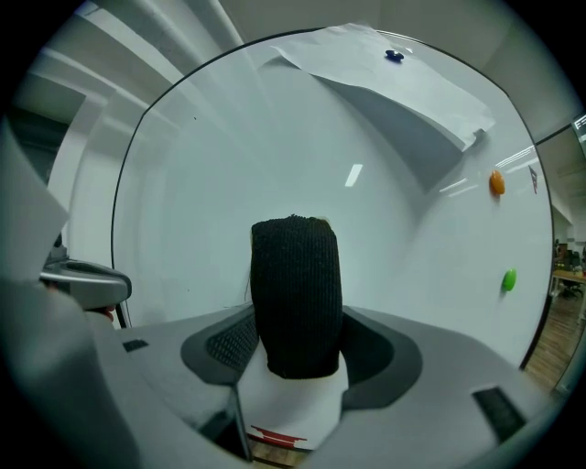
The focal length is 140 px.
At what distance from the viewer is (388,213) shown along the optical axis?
0.09 m

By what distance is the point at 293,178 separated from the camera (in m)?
0.11

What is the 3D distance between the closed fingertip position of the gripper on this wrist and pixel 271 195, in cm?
8.9

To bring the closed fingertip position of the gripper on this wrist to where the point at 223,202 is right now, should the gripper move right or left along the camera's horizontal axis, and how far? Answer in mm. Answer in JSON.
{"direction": "left", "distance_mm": 62}

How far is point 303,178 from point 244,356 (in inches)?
5.48

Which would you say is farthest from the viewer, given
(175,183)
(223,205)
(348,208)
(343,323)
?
(175,183)

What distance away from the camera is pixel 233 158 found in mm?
125

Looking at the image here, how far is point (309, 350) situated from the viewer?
3.04 inches

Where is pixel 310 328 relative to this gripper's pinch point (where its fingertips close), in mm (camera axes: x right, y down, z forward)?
(17, 3, -31)

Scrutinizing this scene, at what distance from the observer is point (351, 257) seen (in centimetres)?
10.0

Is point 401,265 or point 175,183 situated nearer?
point 401,265

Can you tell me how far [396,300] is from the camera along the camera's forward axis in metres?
0.09

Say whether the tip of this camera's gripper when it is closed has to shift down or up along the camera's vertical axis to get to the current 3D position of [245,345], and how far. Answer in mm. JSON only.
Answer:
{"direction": "down", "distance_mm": 20}

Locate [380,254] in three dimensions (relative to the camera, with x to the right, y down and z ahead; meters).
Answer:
(0.065, 0.014, 0.095)

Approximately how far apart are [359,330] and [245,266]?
0.326ft

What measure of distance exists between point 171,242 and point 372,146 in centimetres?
24.3

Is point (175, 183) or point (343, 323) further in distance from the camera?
point (175, 183)

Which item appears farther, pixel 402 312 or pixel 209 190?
pixel 209 190

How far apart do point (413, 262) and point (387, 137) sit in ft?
0.36

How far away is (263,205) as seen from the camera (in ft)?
0.38

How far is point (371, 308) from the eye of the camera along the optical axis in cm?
9.5

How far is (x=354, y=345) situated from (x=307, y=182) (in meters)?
0.12

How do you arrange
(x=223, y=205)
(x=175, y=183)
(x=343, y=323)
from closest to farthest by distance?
(x=343, y=323), (x=223, y=205), (x=175, y=183)

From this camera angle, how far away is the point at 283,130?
0.375ft

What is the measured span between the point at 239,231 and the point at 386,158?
143mm

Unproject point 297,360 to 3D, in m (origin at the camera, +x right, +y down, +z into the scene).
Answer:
(0.002, 0.088, 0.079)

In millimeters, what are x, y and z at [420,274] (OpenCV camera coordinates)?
(102, 31, 87)
